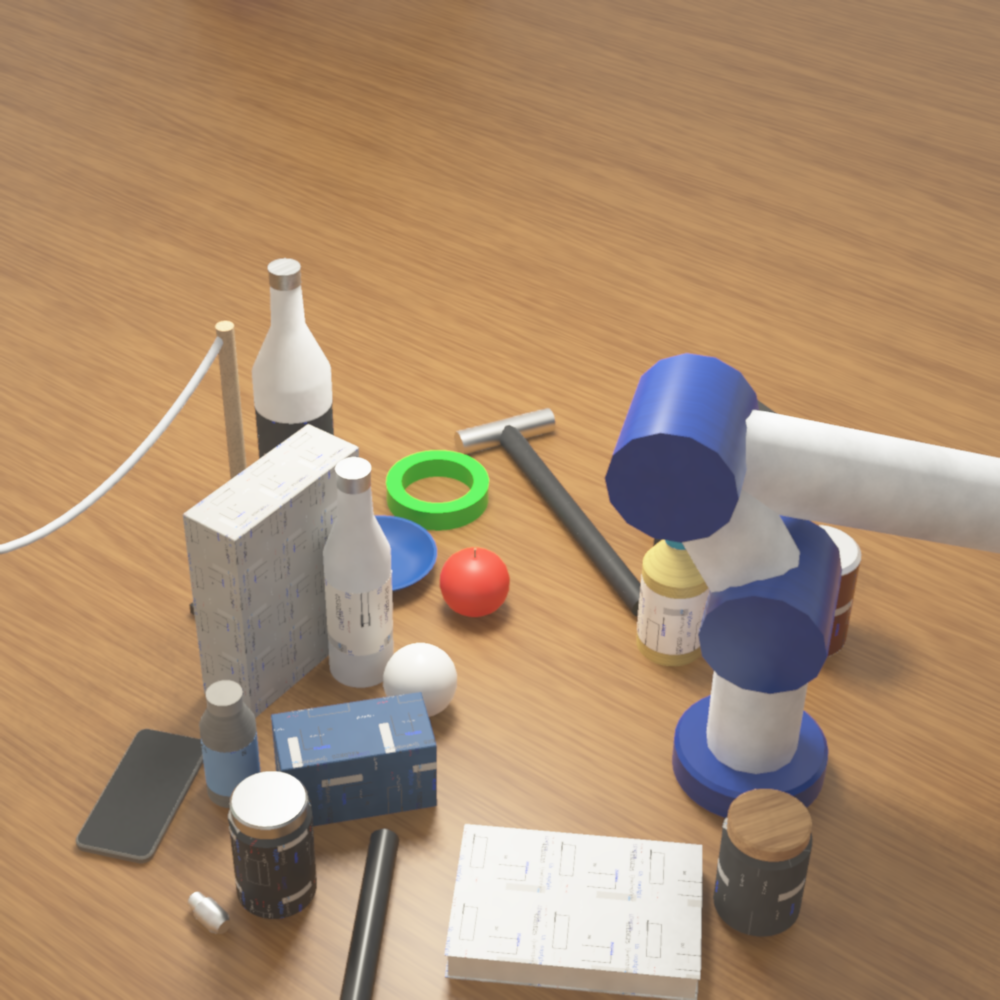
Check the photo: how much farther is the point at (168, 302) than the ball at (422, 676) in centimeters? 60 centimeters.
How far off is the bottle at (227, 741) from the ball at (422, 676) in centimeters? 19 centimeters.
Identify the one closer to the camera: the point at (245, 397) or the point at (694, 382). The point at (694, 382).
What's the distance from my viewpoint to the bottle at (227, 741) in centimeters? 147 centimeters.
